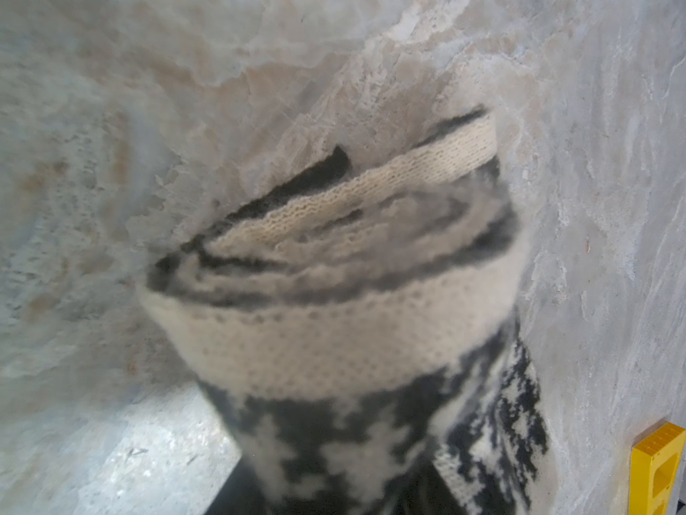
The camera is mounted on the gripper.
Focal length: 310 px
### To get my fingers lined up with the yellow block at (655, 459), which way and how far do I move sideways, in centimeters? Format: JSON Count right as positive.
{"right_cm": 32.1}

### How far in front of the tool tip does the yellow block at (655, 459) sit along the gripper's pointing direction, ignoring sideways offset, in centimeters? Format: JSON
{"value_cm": 12.2}

